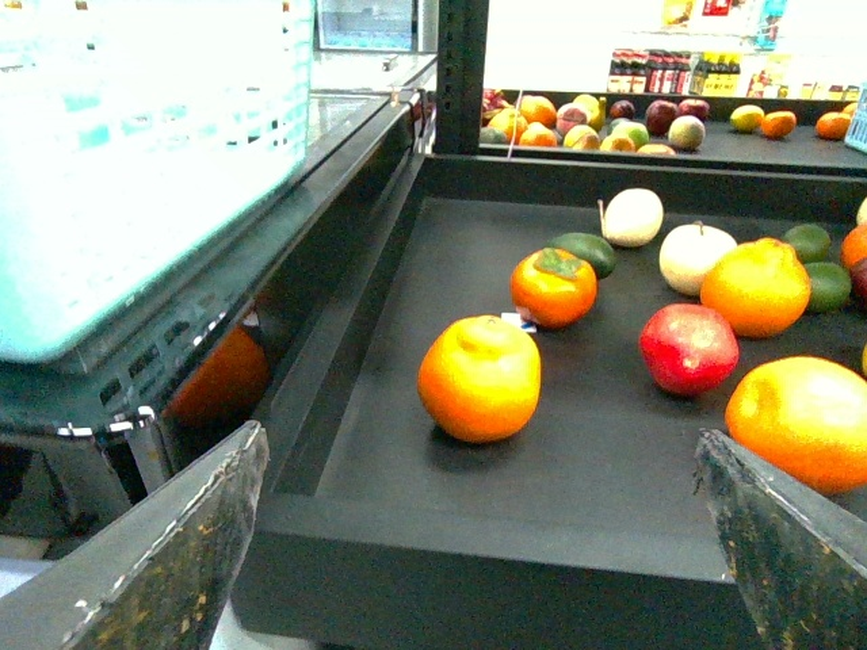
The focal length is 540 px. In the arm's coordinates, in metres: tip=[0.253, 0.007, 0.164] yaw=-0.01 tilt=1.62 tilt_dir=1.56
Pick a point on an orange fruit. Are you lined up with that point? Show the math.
Orange fruit: at (477, 378)
Going straight down, the gripper lands: below the image
Offset right in the image ≈ 0.029 m
Offset up in the image ≈ 0.249 m
Image right, in the arm's axes = (cos(yaw), sin(yaw)) = (cos(-0.01), sin(-0.01)) = (1.000, -0.010)
Image up, in the arm's axes = (-sin(yaw), cos(yaw)) = (0.010, 1.000)
Move = offset right × image right + offset up × image up = 0.029 × (1.000, -0.010) + 0.249 × (0.010, 1.000) = (0.031, 0.249) m
Target = tip + move = (0.253, 0.007) + (0.031, 0.249) = (0.284, 0.256) m
Length of the move = √(0.031² + 0.249²) = 0.251 m
Lined up (within 0.02 m)? 0.251 ≥ 0.02, so no
